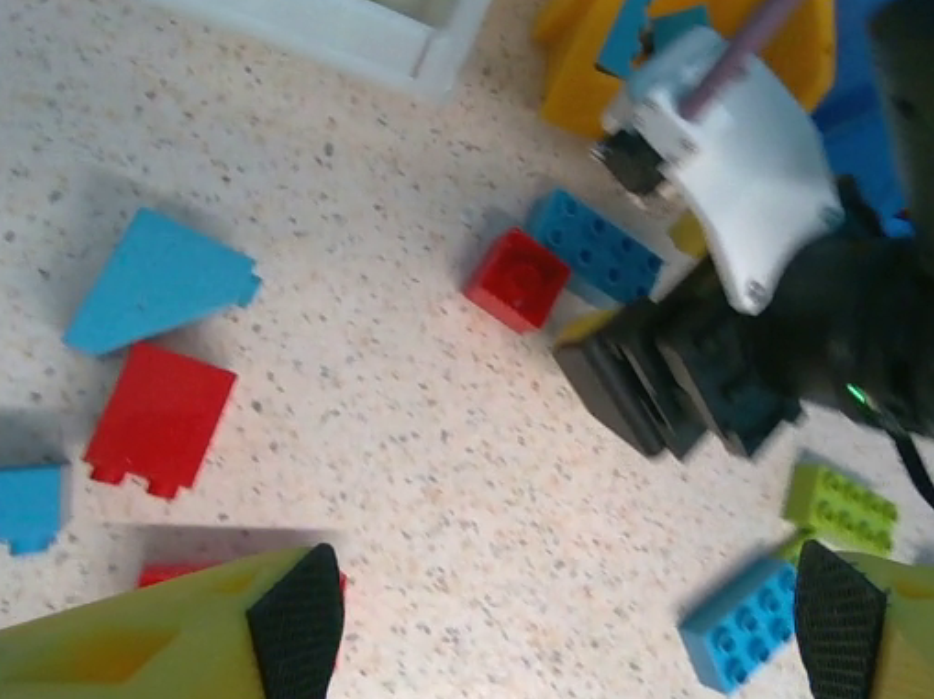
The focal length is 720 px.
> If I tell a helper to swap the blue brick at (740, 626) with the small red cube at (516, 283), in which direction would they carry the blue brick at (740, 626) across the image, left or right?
left
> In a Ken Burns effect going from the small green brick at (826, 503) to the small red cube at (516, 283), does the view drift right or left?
left
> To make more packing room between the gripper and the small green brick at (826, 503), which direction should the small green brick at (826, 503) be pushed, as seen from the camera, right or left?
right
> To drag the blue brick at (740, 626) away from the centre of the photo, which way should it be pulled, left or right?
right
